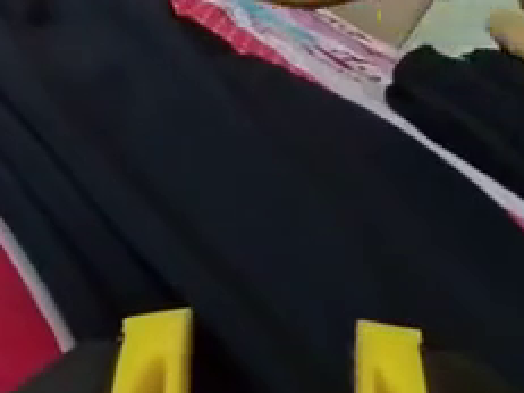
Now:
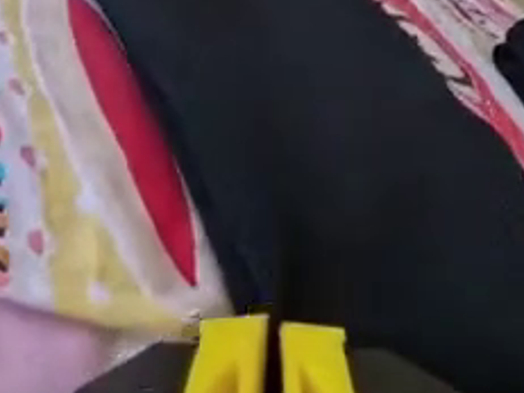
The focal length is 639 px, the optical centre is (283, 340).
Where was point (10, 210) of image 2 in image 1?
out of view
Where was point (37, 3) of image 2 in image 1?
out of view
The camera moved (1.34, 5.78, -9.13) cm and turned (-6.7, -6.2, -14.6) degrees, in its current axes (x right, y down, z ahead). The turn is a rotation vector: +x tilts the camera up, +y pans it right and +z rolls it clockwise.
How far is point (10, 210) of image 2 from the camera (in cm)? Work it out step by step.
In image 1: out of view, so can't triangulate
Depth ≈ 21.5 cm
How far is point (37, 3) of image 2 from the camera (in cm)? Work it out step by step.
In image 1: out of view, so can't triangulate
Depth ≈ 29.6 cm
